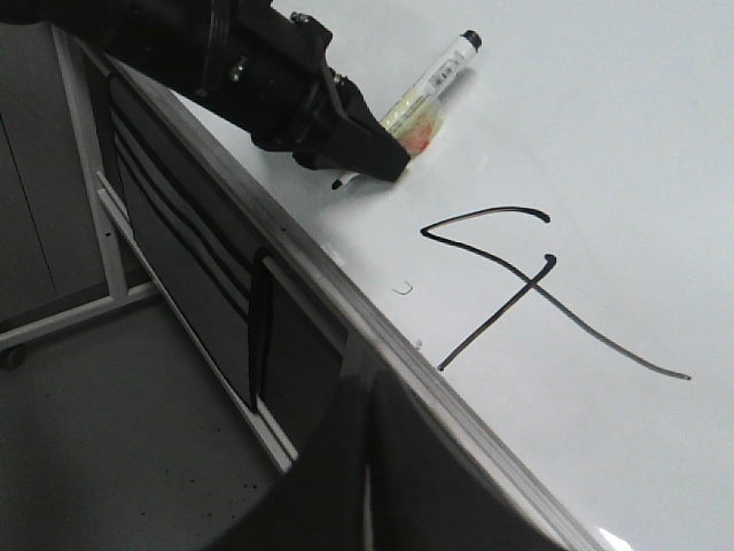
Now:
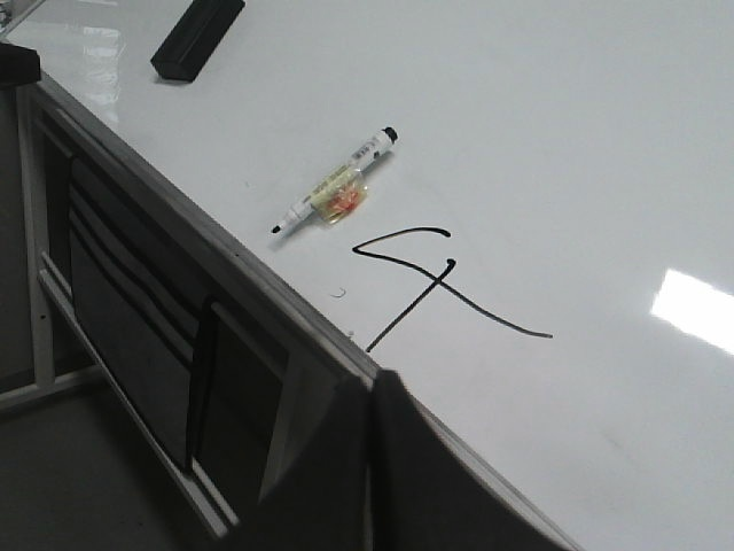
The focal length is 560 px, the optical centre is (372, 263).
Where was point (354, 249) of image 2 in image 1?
[423, 231]
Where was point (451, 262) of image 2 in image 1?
[550, 258]
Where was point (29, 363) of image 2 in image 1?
[101, 277]
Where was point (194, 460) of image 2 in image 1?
[259, 400]
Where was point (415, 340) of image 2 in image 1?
[501, 361]
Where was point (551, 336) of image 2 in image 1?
[688, 378]
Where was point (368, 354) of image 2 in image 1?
[441, 373]
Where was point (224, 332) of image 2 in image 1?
[278, 288]
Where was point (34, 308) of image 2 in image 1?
[99, 226]
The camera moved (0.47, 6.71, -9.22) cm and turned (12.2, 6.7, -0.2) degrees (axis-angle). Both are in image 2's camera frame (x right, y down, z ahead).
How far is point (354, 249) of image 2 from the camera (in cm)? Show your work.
Same point in image 1: (423, 231)
Lens distortion: small
Corrected for the turn = (423, 231) rotated by (-12.2, -6.7, 0.2) degrees = (357, 351)
Shift in y = 351 − 249 = 102 px
Pixels from centre = 351 − 263 = 88 px
Depth = (focal length × move down − pixels from centre × move ahead) ÷ shift = (560 × 6.71 − 88 × (-9.22)) ÷ 102 = (3757.6 − (-811.36)) ÷ 102 = 4568.96 ÷ 102 = 44.8 cm
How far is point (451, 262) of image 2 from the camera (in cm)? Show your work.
Same point in image 1: (550, 258)
Lens distortion: small
Corrected for the turn = (550, 258) rotated by (-12.2, -6.7, 0.2) degrees = (483, 378)
Shift in y = 378 − 262 = 116 px
Pixels from centre = 378 − 263 = 115 px
Depth = (focal length × move down − pixels from centre × move ahead) ÷ shift = (560 × 6.71 − 115 × (-9.22)) ÷ 116 = (3757.6 − (-1060.3)) ÷ 116 = 4817.9 ÷ 116 = 41.5 cm
